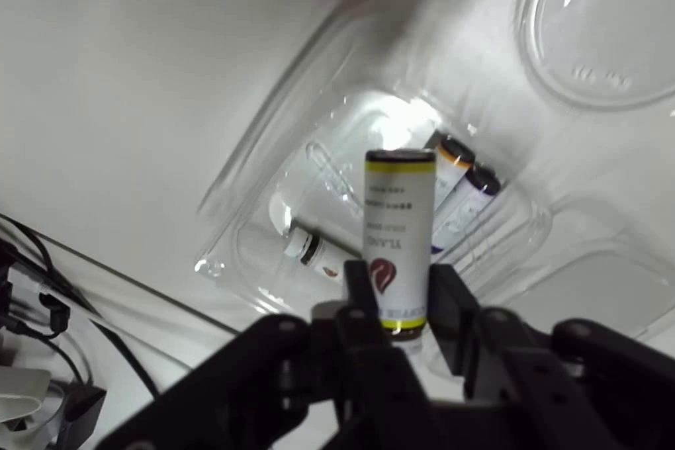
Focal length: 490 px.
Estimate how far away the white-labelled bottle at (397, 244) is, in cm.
16.6
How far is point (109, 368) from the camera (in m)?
0.555
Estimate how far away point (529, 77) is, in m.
0.282
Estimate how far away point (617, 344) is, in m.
0.115
